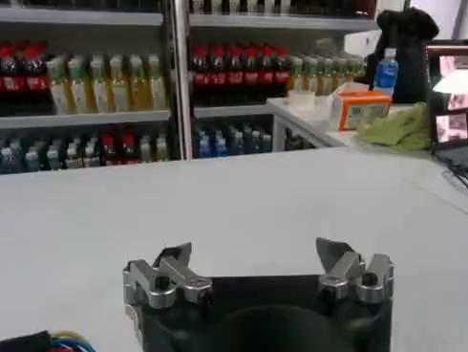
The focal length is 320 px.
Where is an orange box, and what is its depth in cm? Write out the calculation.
Pixel: (357, 106)
Opposite edges: (331, 112), (388, 109)
Span in the image = √((388 − 331)² + (112 − 109)²) = 57 px
Actual span ≈ 15.5 cm
Distance from the camera = focal length × actual span ÷ span in the image = 320 × 15.5 ÷ 57 = 87.0 cm
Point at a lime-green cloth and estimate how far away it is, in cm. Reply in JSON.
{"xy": [400, 131], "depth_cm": 73.4}
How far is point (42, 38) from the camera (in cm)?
136.4
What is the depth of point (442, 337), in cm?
27.8
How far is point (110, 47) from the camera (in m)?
1.465
